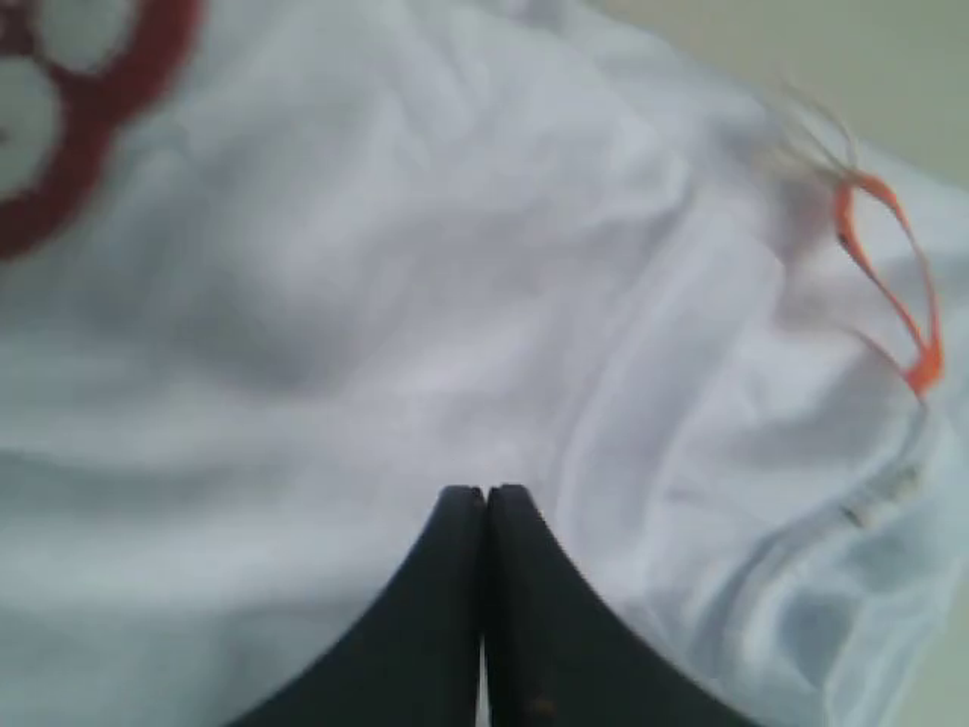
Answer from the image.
Compute the left/right, up/down and forward/back components of the move to the orange neck tag at <891, 288>, in the hand frame. Answer in meters. -> 0.106 m right; 0.016 m up; 0.082 m forward.
